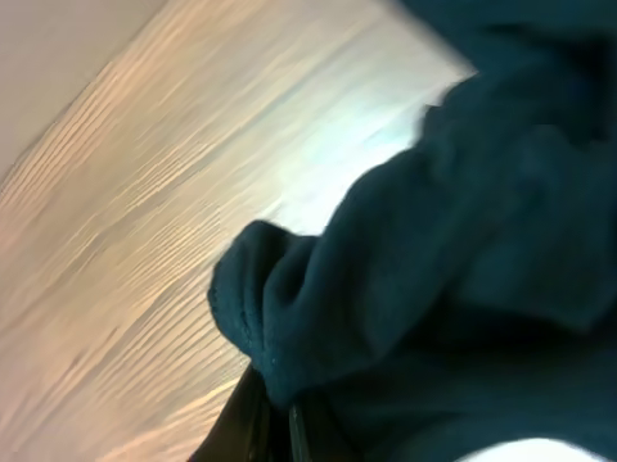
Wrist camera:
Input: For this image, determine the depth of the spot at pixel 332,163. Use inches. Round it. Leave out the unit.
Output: 15
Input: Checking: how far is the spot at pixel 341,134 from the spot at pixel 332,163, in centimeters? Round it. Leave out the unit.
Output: 3
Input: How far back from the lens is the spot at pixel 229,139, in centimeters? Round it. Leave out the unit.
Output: 42
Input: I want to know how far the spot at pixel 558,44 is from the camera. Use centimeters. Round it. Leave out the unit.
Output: 31
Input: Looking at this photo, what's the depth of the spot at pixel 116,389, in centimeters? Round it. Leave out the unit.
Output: 48
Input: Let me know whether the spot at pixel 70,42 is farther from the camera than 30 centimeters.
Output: yep
